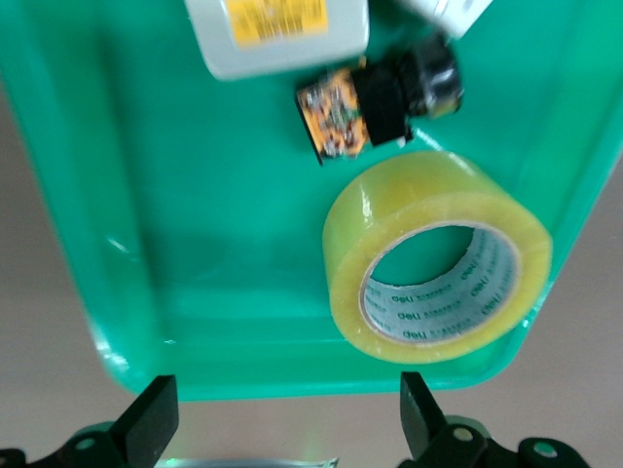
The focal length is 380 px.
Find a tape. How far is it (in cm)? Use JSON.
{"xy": [435, 321], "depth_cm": 22.6}
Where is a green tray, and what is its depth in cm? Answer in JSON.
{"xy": [189, 194], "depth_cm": 20.2}
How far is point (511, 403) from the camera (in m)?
0.347
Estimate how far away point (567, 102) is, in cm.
18.9
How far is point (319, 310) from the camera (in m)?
0.256
